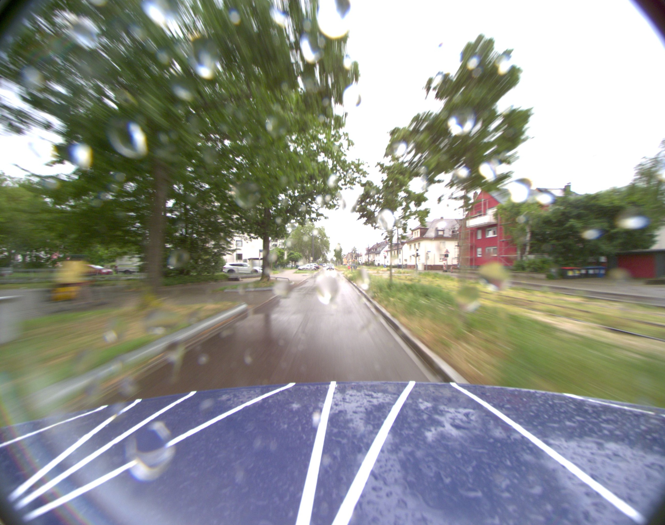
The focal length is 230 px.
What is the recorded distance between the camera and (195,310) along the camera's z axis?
7.32 meters

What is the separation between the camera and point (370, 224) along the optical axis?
11.4m

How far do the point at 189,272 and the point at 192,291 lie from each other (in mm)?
3004

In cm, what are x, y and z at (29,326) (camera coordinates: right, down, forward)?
(-679, 136, 520)

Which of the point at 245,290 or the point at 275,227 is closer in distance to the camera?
the point at 245,290

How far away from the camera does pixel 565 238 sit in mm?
22323

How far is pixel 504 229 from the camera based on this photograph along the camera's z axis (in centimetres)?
2672

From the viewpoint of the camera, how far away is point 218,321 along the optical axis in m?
6.33

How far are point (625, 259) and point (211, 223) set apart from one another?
35534 mm

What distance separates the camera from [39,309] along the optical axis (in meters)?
6.38

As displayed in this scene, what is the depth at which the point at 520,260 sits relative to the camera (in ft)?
84.7

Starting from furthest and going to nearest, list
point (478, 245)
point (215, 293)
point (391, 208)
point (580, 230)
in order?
1. point (478, 245)
2. point (580, 230)
3. point (215, 293)
4. point (391, 208)

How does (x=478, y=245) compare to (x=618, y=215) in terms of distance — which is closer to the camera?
(x=618, y=215)

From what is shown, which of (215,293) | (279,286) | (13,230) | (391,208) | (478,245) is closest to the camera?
(391,208)

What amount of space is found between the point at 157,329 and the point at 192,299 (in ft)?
19.8

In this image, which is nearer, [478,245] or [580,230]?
[580,230]

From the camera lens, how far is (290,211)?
16.5m

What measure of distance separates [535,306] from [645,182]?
12.1 metres

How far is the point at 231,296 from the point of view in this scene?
11858 millimetres

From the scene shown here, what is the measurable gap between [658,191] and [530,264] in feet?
36.7

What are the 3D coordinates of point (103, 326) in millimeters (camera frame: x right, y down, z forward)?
(-4982, 1335, 5041)

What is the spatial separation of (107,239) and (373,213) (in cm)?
1299

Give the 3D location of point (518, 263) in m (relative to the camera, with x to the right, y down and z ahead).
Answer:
(20.21, -0.18, 25.56)
